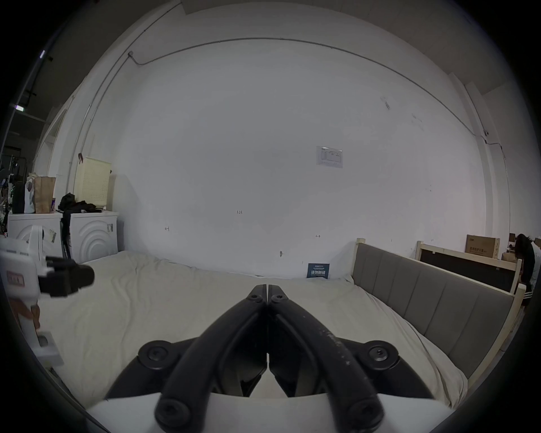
**Question:** is pixel (x=150, y=314) behind pixel (x=208, y=94) depth-wise
(Y/N)
**Answer:** N.

**Question:** How far from the camera would you say pixel (x=260, y=123) is? [centimetres]
**Answer:** 116.3 centimeters.

**Question:** How far off is pixel (x=354, y=176) from whoever took this picture? [centimetres]
**Answer:** 117.0 centimeters.

**Question:** Could you tell me how far apart pixel (x=281, y=304) and pixel (x=150, y=314) really are? [centimetres]
**Answer:** 71.6 centimeters.

**Question:** Pixel (x=281, y=304) and pixel (x=363, y=163): which is further from the camera?
**Answer:** Pixel (x=363, y=163).

